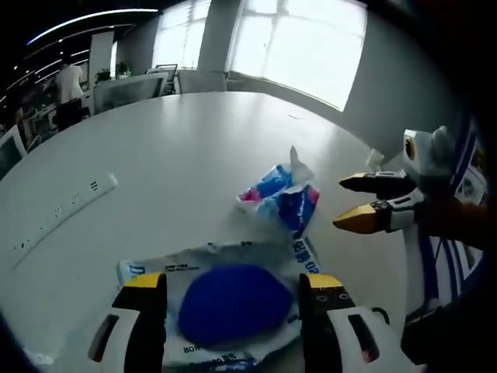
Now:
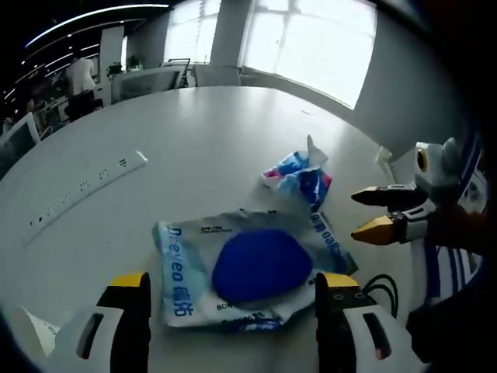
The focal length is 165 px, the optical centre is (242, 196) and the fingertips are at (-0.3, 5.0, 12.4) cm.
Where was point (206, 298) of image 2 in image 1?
[172, 341]
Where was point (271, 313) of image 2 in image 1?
[243, 354]
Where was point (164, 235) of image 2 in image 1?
[125, 274]
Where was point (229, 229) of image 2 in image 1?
[196, 267]
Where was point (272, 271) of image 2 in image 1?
[244, 312]
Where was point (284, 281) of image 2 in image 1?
[258, 322]
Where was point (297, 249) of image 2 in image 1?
[274, 284]
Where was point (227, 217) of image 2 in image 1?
[193, 254]
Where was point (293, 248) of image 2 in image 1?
[270, 283]
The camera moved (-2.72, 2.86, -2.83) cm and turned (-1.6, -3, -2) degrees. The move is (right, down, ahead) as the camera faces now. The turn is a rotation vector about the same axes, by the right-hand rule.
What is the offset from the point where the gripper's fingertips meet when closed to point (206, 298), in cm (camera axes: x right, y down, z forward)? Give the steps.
Match in image 1: (172, 341)
Lens distortion: too large to triangulate
Depth ~ 13.1 cm
Right of the camera ~ -3.4 cm
Down from the camera ~ 9.6 cm
Offset = (right, down, depth) - fingertips = (-3.4, 9.6, 13.1) - (-0.3, 5.0, 12.4) = (-3.1, 4.6, 0.7) cm
Is that point where the fingertips would close? no
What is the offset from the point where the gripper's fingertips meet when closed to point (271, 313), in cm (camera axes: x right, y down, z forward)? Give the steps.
Match in image 1: (243, 354)
Lens distortion: too large to triangulate
Depth ~ 13.3 cm
Right of the camera ~ 2.9 cm
Down from the camera ~ 11.7 cm
Offset = (right, down, depth) - fingertips = (2.9, 11.7, 13.3) - (-0.3, 5.0, 12.4) = (3.2, 6.7, 0.9) cm
Is that point where the fingertips would close? no
